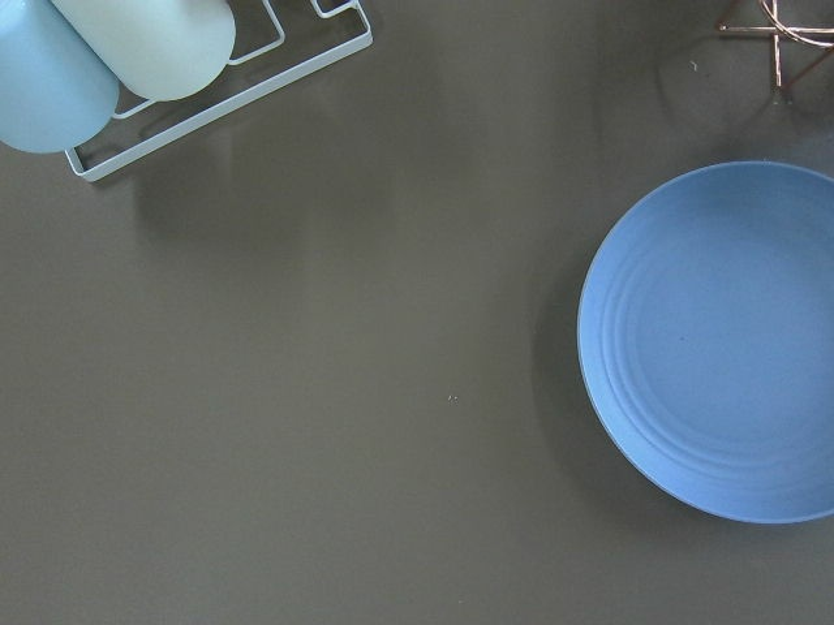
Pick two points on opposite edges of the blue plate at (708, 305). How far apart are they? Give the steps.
True size: about 21.6 cm
Opposite edges: (706, 168), (706, 511)
Size in pixels = 511 - 168 = 343 px
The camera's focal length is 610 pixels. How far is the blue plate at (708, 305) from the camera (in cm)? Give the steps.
Distance from the camera = focal length * true size / size in pixels = 610 * 21.6 / 343 = 38.4 cm
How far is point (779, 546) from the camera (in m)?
0.387
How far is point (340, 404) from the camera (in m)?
0.410
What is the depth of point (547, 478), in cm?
39.8
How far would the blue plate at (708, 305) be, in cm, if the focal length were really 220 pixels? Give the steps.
Distance from the camera = focal length * true size / size in pixels = 220 * 21.6 / 343 = 13.9 cm
